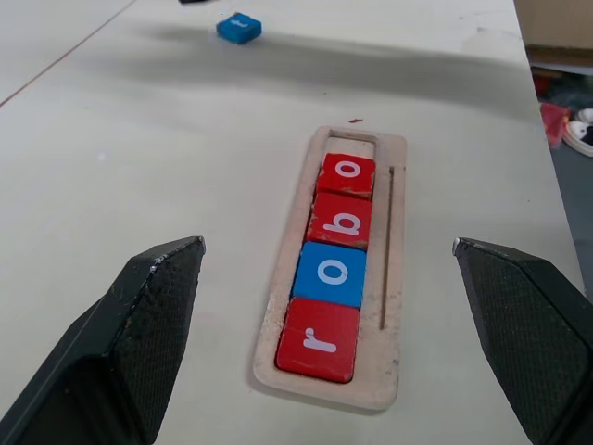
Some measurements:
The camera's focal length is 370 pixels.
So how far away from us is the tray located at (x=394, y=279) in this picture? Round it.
It's about 7 inches away.
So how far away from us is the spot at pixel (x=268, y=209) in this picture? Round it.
It's about 8 inches away.
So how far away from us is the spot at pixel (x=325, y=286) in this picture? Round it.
It's about 6 inches away.
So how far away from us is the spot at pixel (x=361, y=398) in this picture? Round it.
It's about 6 inches away.
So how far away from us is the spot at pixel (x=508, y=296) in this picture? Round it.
It's about 3 inches away.
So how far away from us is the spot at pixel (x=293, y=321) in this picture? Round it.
It's about 6 inches away.
